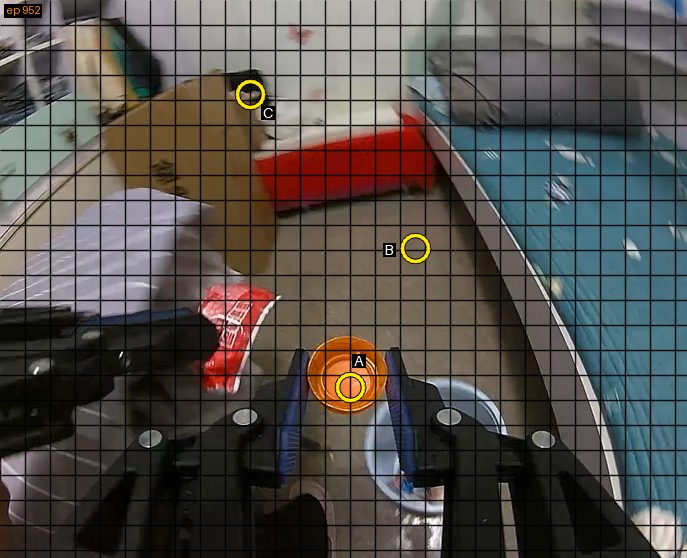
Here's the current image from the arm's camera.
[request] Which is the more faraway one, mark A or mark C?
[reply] mark C
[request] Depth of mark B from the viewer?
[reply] 123.0 centimetres
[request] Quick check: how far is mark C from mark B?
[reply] 102.5 centimetres
